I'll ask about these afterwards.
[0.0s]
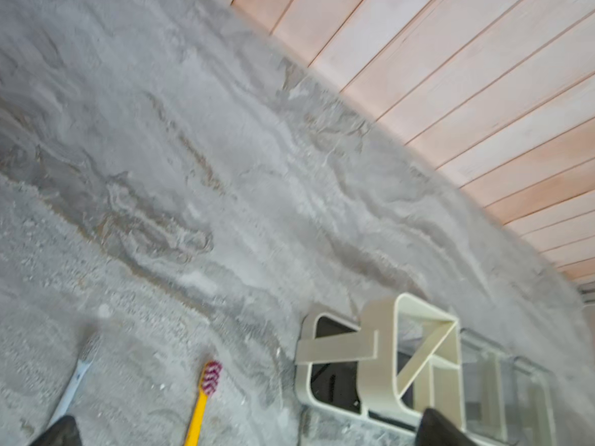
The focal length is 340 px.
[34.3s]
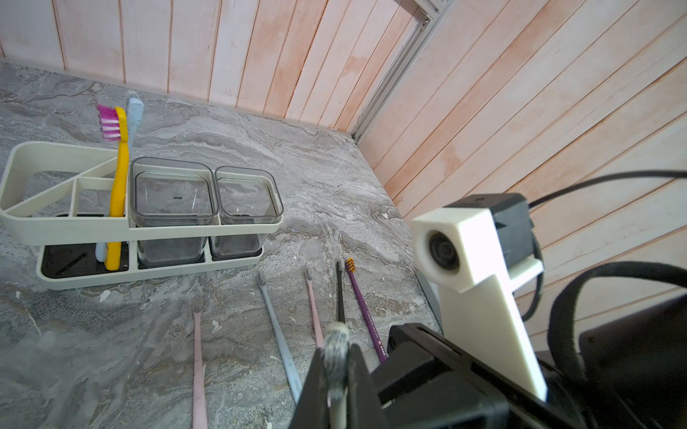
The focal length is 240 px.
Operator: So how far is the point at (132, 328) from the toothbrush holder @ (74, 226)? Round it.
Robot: 5 inches
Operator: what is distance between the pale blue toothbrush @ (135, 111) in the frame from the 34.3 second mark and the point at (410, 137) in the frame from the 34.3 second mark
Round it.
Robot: 26 inches
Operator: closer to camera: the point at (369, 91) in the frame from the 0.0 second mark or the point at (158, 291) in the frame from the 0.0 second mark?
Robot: The point at (158, 291) in the frame from the 0.0 second mark
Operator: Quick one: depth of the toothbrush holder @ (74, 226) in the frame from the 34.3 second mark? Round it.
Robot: 8 inches
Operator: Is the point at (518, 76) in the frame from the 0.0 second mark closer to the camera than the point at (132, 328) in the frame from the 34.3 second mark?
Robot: No
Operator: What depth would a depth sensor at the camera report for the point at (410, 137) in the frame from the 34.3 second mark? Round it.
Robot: 28 inches
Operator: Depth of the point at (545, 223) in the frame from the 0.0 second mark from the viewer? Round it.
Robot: 27 inches
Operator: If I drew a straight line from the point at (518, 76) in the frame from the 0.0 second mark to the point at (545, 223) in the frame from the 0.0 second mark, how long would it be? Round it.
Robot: 12 inches
